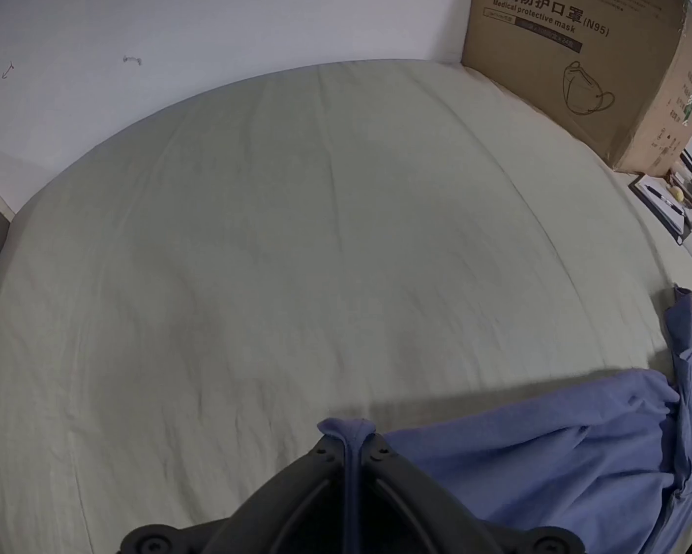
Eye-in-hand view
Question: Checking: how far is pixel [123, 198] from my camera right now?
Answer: 31.6 cm

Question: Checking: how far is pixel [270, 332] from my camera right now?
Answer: 19.5 cm

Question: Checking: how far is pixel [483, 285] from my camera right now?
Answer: 21.5 cm

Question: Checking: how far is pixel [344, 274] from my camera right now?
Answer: 22.2 cm

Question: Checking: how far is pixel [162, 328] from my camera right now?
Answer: 19.9 cm

